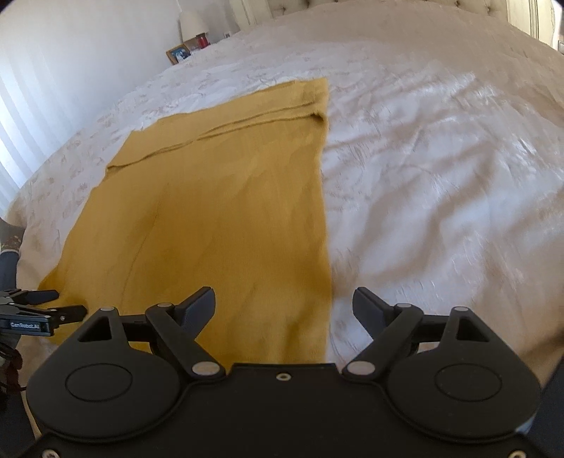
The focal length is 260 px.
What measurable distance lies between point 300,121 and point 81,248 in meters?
0.333

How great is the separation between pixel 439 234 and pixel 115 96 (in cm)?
181.6

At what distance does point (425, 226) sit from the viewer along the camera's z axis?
0.574 feet

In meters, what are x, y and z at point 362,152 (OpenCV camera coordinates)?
(0.077, -0.080, 0.250)

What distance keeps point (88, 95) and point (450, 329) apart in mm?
1807

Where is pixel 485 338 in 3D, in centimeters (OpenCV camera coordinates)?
(6.4, 3.5, 6.1)

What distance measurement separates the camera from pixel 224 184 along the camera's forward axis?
26.0 centimetres

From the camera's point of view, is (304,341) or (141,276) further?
(141,276)

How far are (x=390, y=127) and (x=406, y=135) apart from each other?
2.7 centimetres

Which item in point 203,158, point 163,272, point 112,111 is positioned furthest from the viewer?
point 112,111

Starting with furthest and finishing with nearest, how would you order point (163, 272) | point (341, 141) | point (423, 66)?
point (423, 66) → point (341, 141) → point (163, 272)

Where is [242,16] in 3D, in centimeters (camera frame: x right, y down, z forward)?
(-26.7, -132.1, 119.7)

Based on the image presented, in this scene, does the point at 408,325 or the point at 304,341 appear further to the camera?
the point at 304,341

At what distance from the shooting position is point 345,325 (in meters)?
0.149

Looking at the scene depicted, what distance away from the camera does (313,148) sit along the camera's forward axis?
266mm

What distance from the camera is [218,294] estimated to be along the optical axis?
0.600 ft

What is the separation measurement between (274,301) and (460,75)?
19.48 inches

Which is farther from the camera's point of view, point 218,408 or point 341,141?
point 341,141

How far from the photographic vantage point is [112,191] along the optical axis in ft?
1.101

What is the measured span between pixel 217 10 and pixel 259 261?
1920mm

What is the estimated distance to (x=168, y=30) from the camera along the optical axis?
4.368 feet

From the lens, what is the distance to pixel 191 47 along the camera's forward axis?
139.8 cm

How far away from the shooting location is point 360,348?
0.449 ft
